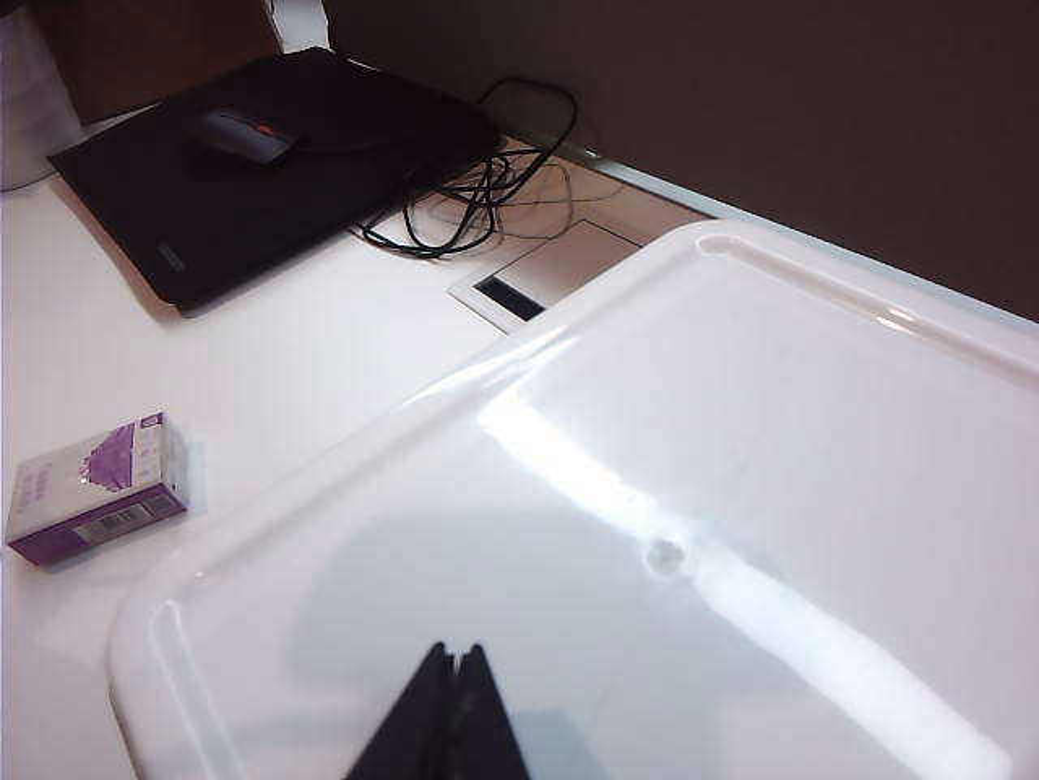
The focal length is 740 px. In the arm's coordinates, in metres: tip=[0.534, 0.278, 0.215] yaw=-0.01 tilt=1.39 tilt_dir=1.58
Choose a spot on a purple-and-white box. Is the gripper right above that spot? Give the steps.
Purple-and-white box: pixel (114, 483)
Where the gripper would land: below the image
Gap right in the image ≈ -0.213 m
Gap up in the image ≈ 0.183 m
Image right, in the arm's axes = (cos(yaw), sin(yaw)) = (cos(-0.01), sin(-0.01)) = (1.000, -0.010)
Image up, in the arm's axes = (-sin(yaw), cos(yaw)) = (0.010, 1.000)
Move = gap right * image right + gap up * image up = -0.213 * (1.000, -0.010) + 0.183 * (0.010, 1.000) = (-0.211, 0.185) m
Goal = tip + move = (0.534, 0.278) + (-0.211, 0.185) = (0.323, 0.463) m
Length of the move = sqrt((-0.211)^2 + 0.185^2) = 0.281 m
Lined up (within 0.02 m)? 0.281 >= 0.02, so no
